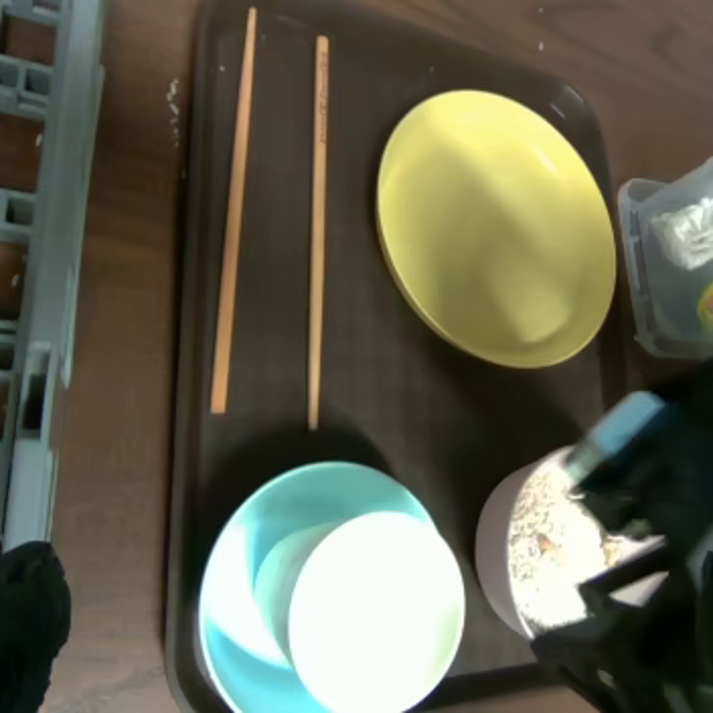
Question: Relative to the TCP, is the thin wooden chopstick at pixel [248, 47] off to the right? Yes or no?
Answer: no

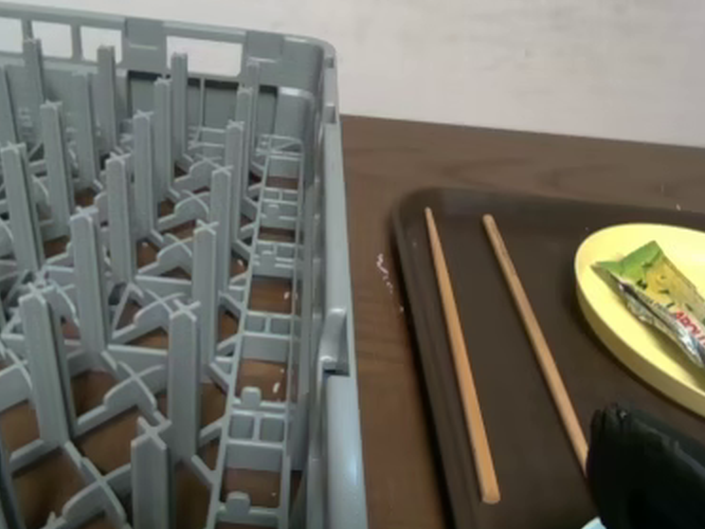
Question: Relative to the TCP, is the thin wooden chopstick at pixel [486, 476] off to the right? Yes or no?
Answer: yes

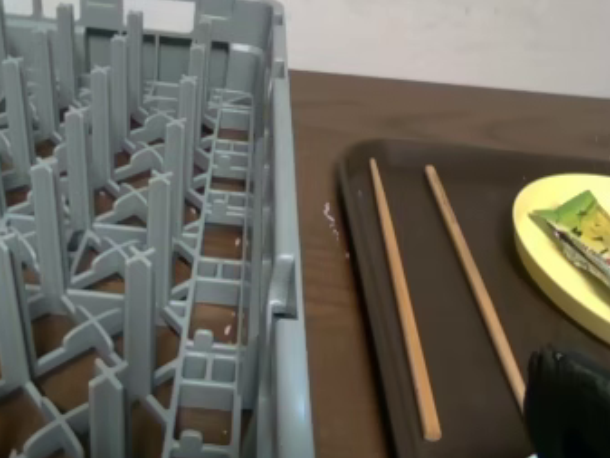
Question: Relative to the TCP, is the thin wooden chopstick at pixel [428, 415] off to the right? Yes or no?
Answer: yes

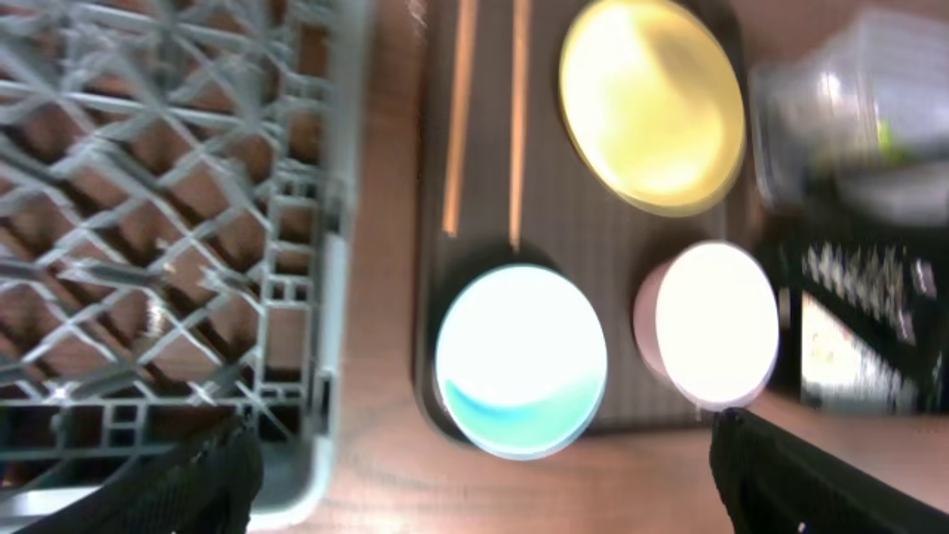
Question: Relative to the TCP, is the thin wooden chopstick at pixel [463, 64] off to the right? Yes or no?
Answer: no

